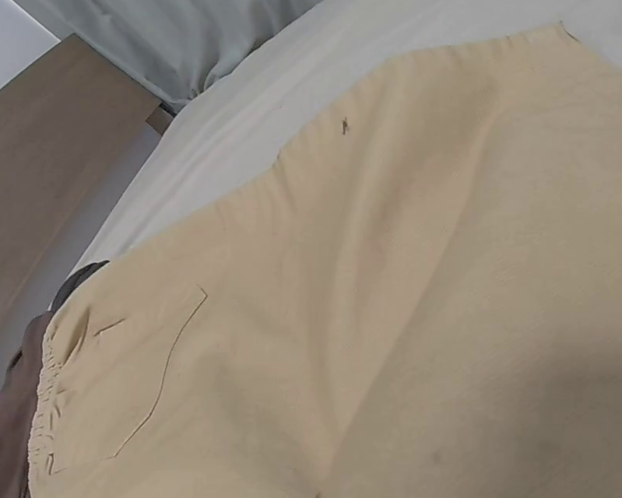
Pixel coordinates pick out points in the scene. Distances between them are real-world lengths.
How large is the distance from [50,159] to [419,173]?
1182mm

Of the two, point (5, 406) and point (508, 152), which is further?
point (5, 406)

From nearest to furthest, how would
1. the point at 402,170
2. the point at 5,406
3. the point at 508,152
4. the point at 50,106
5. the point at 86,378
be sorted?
the point at 508,152 → the point at 402,170 → the point at 86,378 → the point at 5,406 → the point at 50,106

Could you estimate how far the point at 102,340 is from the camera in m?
0.282

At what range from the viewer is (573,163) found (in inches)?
4.04

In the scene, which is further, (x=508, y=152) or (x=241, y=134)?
(x=241, y=134)

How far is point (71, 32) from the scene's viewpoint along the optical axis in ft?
3.841

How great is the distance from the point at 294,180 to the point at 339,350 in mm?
114

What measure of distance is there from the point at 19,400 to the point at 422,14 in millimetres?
631

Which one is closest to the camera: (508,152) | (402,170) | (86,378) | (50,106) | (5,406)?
(508,152)

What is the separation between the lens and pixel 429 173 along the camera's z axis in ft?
0.494

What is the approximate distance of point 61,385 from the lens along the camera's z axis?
285 millimetres

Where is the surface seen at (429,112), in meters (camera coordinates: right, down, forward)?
(0.049, -0.059, 0.163)

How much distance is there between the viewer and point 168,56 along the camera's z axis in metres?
1.235

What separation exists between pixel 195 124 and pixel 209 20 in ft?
1.448

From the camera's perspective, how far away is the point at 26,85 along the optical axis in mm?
1024

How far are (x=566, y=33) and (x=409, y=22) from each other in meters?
0.248

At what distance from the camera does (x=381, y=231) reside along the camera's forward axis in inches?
5.70

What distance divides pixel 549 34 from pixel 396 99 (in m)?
0.089

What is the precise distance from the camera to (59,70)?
111.5 centimetres

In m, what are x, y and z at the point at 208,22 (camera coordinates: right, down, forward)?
(-0.319, -0.678, 1.128)

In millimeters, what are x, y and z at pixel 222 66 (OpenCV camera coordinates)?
(-287, -573, 1223)

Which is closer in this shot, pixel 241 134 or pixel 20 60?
pixel 241 134
